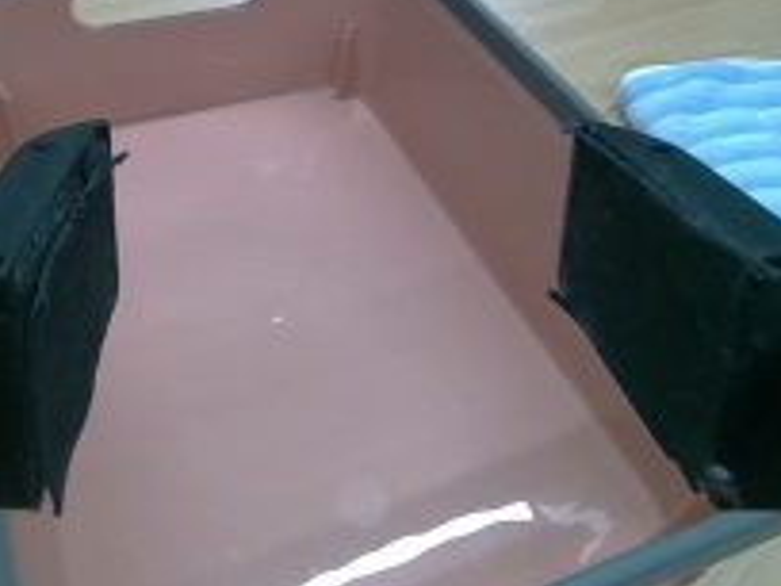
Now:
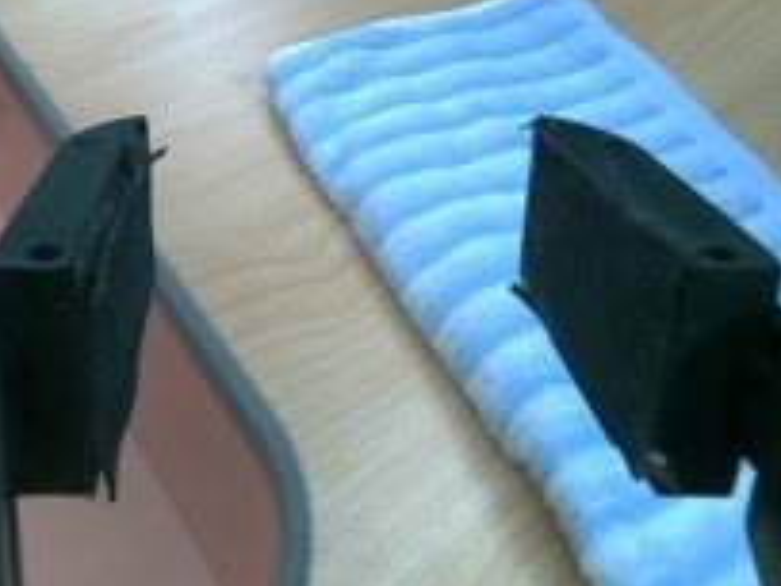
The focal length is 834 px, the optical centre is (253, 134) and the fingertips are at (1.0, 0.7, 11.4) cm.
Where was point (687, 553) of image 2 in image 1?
out of view
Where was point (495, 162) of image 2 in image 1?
out of view
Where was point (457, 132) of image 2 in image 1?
out of view
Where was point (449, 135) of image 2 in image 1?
out of view
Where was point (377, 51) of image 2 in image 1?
[724, 84]
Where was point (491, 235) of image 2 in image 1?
out of view
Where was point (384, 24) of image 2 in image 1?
[729, 62]
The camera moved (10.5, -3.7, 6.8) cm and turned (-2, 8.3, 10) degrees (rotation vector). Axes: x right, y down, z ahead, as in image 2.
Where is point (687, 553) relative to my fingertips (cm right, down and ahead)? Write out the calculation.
Match in image 1: out of view, so can't triangulate
Estimated depth ≈ 20.5 cm
Right of the camera ≈ 10.8 cm
Down from the camera ≈ 10.4 cm
Offset = (right, down, depth) - fingertips = (10.8, 10.4, 20.5) - (1.0, 0.7, 11.4) = (9.8, 9.7, 9.1) cm
Between the fingers? no
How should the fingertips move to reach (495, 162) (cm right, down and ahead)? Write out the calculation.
Match in image 1: out of view, so can't triangulate
Estimated depth ≈ 30.7 cm
Right of the camera = (x - centre x) · depth / focal length = (495 - 253) · 30.7 / 834 = 8.9 cm
Down from the camera = (y - centre y) · depth / focal length = (162 - 134) · 30.7 / 834 = 1.0 cm
Offset = (right, down, depth) - fingertips = (8.9, 1.0, 30.7) - (1.0, 0.7, 11.4) = (7.9, 0.3, 19.3) cm
Between the fingers? no
